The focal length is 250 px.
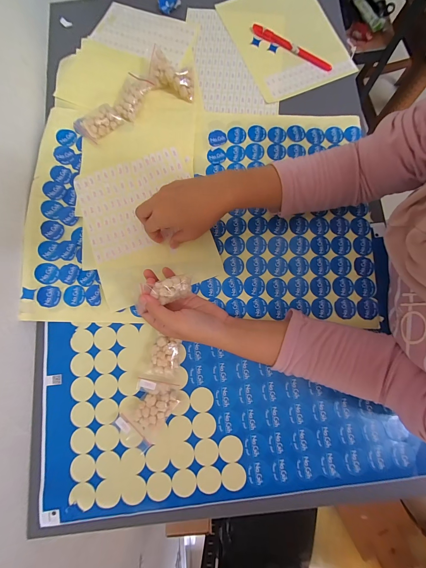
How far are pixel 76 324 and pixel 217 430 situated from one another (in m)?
0.23

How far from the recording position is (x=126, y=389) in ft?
1.09

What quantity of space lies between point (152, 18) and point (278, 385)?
617 millimetres

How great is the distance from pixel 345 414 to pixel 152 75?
1.792 feet

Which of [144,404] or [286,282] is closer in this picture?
[144,404]

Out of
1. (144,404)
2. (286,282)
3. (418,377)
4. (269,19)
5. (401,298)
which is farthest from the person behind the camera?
(269,19)

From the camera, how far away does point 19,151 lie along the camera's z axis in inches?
13.13

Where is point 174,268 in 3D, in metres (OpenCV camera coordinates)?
(-0.053, -0.023, 0.349)

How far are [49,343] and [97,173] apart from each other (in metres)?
0.24

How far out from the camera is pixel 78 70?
0.39 m

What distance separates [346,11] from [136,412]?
141.0cm

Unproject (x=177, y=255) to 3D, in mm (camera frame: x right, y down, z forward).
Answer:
(-49, -41, 352)

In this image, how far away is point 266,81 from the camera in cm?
38.5

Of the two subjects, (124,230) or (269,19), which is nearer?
(124,230)

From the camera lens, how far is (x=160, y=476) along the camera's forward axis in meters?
0.32

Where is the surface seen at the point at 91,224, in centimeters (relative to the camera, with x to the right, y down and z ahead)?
(-17.3, -8.6, 35.8)

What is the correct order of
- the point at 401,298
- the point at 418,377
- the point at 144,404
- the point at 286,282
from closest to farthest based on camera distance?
the point at 418,377 < the point at 401,298 < the point at 144,404 < the point at 286,282

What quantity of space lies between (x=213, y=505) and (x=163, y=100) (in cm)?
55.9

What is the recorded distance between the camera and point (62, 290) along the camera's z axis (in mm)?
346

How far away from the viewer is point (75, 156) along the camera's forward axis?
37.7cm

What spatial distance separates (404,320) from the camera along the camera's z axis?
0.27 meters

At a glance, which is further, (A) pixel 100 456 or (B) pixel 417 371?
(A) pixel 100 456

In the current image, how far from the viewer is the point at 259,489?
31.5 centimetres
